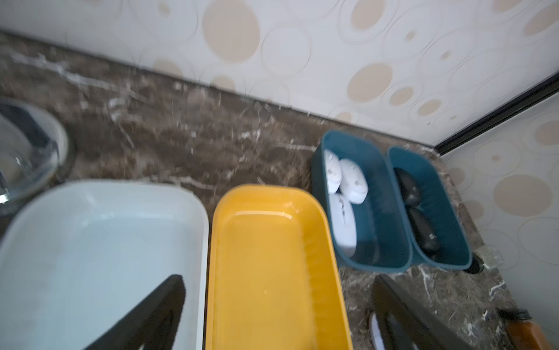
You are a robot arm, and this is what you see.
The side-to-side move that centers the gripper on the white mouse at (354, 188) is 15.5 cm right.
The side-to-side move that centers the gripper on the teal bin at (383, 249) is 20.2 cm right.
The yellow box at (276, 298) has a depth from the camera of 28.1 cm.
The distance between the lens and the white mouse at (354, 188) is 39.2 cm.
